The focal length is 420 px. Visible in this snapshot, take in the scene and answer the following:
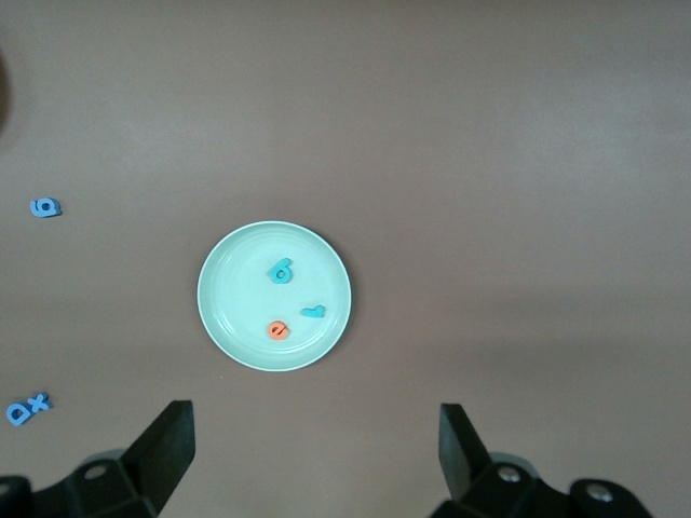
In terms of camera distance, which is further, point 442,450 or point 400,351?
point 400,351

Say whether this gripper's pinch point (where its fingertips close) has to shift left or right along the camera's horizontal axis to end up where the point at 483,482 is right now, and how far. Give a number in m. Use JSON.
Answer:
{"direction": "right", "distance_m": 0.044}

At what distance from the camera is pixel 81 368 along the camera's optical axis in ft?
1.92

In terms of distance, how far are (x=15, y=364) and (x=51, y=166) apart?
11.25 inches

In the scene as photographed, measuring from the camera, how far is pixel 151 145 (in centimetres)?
53.8

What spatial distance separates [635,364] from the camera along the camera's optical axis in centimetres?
56.3

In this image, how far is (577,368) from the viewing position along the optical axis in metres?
0.57

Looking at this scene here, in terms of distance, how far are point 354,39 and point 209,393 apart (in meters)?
0.51

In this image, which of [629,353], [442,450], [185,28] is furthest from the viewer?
[629,353]

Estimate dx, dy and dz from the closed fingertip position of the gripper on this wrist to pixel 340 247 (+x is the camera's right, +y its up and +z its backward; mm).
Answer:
(1, 77, -387)

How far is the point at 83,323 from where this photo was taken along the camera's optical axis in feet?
1.89

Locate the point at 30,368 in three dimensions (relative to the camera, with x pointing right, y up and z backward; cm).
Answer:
(-45.1, -15.3, -58.8)

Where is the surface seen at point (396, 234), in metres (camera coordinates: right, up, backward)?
(0.063, 0.034, -0.547)

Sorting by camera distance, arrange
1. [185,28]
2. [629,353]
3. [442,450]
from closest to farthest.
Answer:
1. [442,450]
2. [185,28]
3. [629,353]

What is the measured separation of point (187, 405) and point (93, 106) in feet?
1.76

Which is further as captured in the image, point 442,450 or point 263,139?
point 263,139

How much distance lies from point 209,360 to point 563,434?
50.4cm

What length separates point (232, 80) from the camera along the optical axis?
1.719 ft

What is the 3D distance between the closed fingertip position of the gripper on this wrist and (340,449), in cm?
47.8

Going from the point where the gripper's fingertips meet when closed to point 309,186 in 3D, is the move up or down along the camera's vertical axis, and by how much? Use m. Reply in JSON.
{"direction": "up", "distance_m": 0.156}

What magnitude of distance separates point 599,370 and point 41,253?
30.60 inches

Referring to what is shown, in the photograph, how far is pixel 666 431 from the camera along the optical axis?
0.57 metres

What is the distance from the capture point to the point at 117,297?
1.868ft

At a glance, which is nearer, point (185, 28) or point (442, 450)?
point (442, 450)

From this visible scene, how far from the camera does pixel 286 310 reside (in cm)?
56.0

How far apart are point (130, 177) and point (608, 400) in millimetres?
714

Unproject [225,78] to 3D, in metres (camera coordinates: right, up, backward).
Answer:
(-0.155, 0.230, -0.524)
